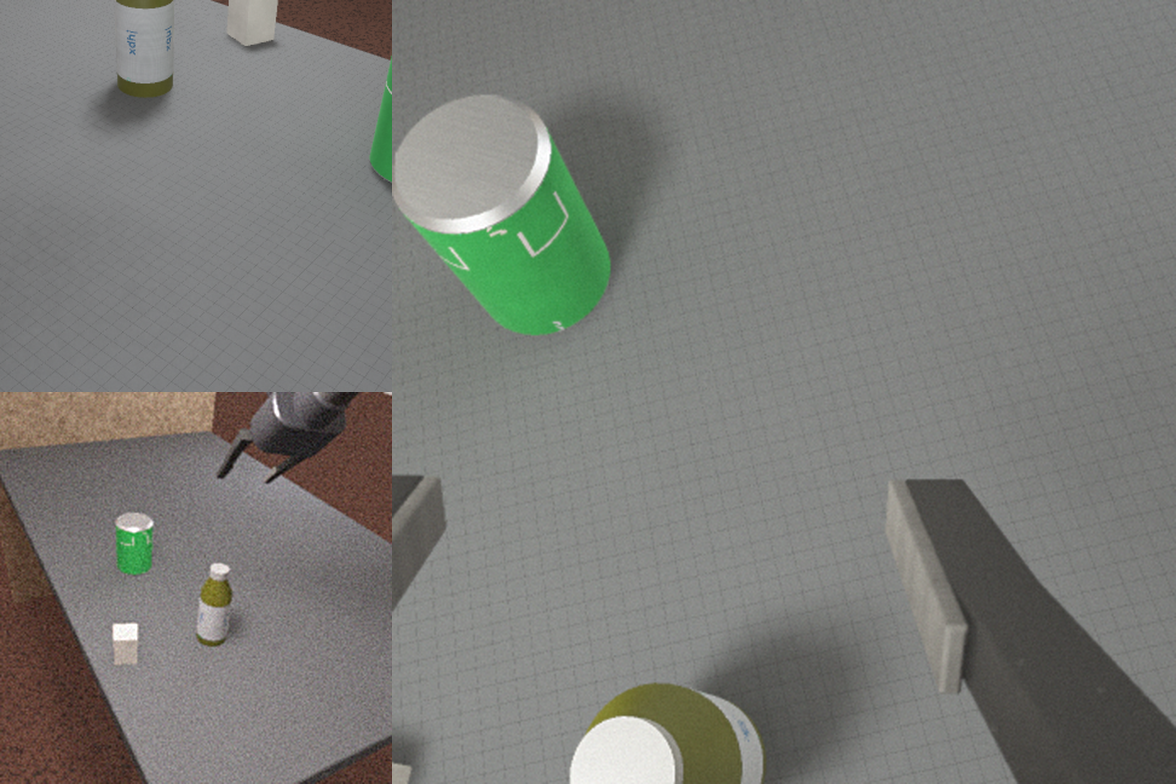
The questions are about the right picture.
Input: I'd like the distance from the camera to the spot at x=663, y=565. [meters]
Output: around 0.406 meters
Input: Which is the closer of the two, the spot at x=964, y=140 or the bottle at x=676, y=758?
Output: the bottle at x=676, y=758
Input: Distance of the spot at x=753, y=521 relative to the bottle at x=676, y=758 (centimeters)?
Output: around 17.4 centimeters
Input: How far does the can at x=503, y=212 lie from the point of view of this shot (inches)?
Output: around 14.1 inches
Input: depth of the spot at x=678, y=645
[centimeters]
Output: around 39.2 centimeters
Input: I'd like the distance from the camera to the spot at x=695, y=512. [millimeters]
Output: around 414 millimeters
